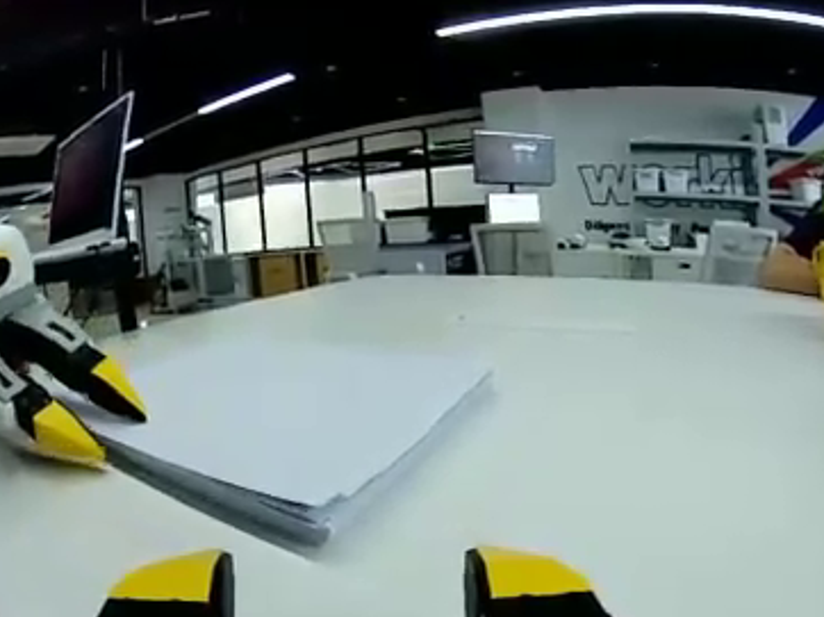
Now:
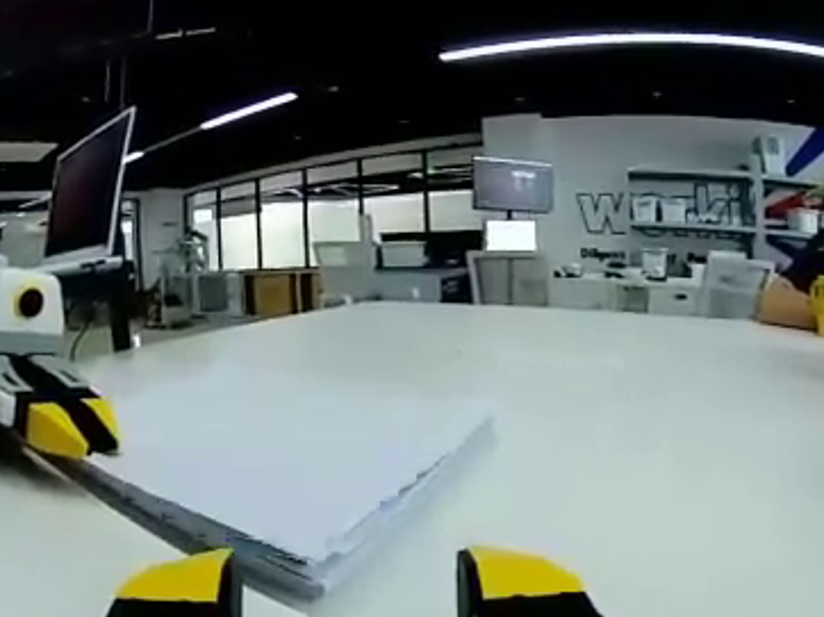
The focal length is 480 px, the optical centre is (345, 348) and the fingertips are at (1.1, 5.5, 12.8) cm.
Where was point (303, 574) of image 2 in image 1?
[306, 518]
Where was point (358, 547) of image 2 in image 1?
[361, 491]
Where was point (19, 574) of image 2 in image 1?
[37, 547]
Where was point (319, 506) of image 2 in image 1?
[322, 458]
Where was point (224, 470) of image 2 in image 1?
[230, 430]
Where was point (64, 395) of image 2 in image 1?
[68, 364]
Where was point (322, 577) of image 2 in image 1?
[325, 520]
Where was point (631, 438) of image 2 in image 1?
[631, 395]
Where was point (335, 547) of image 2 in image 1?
[338, 493]
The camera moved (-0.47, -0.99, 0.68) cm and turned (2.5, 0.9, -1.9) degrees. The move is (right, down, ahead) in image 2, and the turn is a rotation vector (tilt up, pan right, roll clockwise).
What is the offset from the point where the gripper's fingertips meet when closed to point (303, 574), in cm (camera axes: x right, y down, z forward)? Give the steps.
Same point in image 1: (306, 518)
Lens distortion: too large to triangulate
Depth by eye ≈ 17.0 cm
Right of the camera ≈ -1.6 cm
Down from the camera ≈ 8.7 cm
From the fingertips = (right, down, depth) − fingertips = (-1.6, 8.7, 17.0) − (1.1, 5.5, 12.8) = (-2.7, 3.2, 4.2) cm
If I closed now, would that point be between the fingertips? no
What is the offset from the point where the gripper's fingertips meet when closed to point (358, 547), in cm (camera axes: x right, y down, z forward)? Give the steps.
Same point in image 1: (361, 491)
Lens distortion: too large to triangulate
Depth by eye ≈ 19.5 cm
Right of the camera ≈ 0.5 cm
Down from the camera ≈ 8.6 cm
From the fingertips = (right, down, depth) − fingertips = (0.5, 8.6, 19.5) − (1.1, 5.5, 12.8) = (-0.6, 3.1, 6.7) cm
If I closed now, would that point be between the fingertips? no
